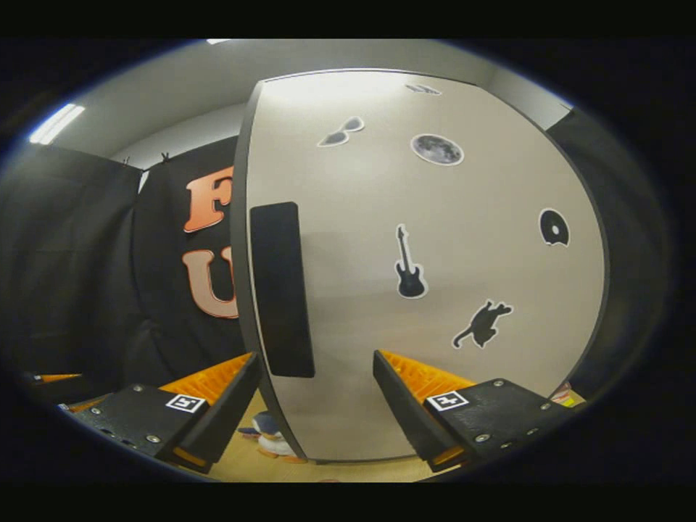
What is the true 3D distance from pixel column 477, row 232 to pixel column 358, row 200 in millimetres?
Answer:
99
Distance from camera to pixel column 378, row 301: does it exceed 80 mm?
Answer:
Yes.
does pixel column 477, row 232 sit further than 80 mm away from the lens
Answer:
Yes.
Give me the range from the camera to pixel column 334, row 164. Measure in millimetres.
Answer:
168
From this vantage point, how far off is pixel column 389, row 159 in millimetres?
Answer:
169
